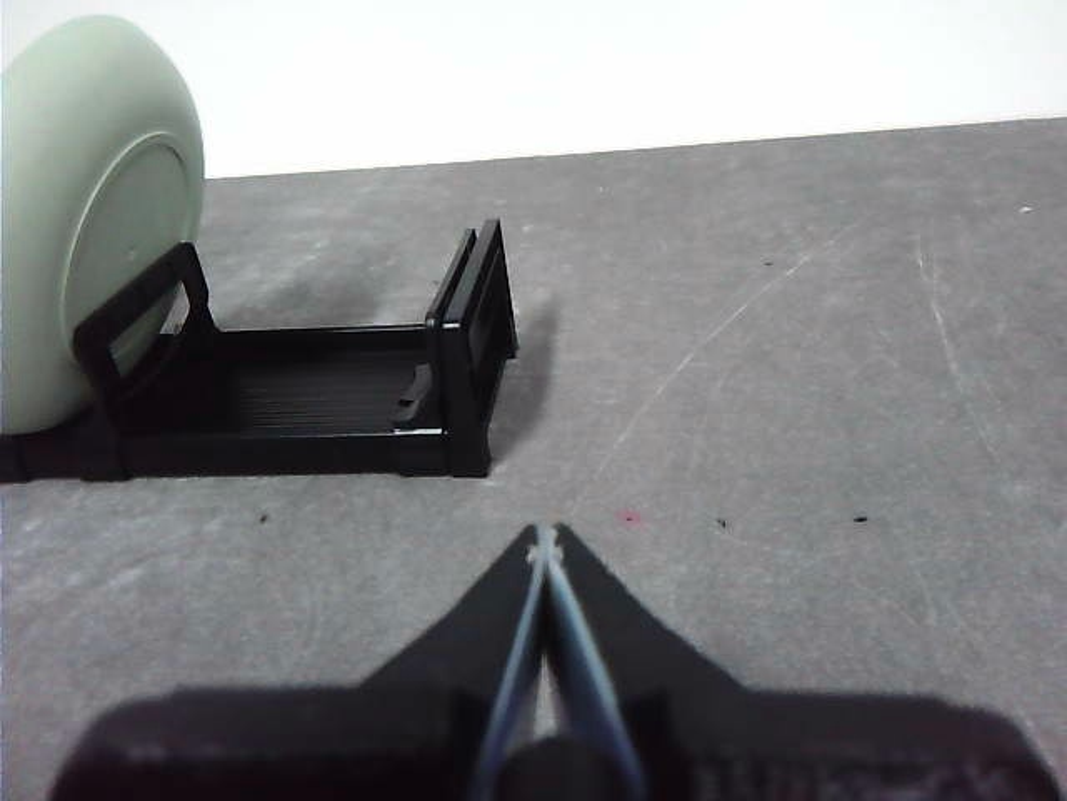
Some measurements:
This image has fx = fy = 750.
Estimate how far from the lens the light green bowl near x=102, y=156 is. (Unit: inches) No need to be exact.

roughly 12 inches

